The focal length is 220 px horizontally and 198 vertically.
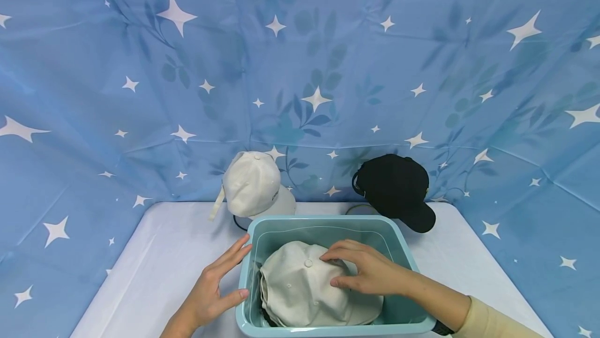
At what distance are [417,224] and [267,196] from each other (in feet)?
1.264

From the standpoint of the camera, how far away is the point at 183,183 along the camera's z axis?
2.191ft

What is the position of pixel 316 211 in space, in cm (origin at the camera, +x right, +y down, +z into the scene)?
(6.6, 15.4, 71.7)

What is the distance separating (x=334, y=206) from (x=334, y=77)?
1.525 feet

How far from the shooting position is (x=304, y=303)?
403 millimetres

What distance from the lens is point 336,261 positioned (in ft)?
1.479

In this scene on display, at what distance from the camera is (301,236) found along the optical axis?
0.562 metres

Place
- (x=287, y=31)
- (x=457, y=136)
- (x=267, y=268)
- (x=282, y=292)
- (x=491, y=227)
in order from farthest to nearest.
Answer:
1. (x=491, y=227)
2. (x=457, y=136)
3. (x=267, y=268)
4. (x=282, y=292)
5. (x=287, y=31)

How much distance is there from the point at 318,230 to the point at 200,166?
15.27 inches

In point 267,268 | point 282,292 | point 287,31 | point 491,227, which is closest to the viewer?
point 287,31

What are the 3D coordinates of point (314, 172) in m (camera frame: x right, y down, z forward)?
(0.055, 0.013, 0.652)

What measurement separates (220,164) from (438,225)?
0.685m

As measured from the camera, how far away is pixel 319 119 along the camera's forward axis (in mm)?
514

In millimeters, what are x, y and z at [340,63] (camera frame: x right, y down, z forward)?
(83, -223, 418)

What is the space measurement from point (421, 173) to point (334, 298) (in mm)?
357

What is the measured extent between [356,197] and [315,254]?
375 millimetres

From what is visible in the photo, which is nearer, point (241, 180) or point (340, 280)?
point (340, 280)

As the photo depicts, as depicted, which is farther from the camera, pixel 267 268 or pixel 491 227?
pixel 491 227

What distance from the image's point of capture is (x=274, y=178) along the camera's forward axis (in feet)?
1.743

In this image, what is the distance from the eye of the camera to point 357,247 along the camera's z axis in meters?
0.398

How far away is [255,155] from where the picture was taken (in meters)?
0.521

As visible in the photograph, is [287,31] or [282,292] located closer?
[287,31]

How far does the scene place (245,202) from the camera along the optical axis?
0.515 metres
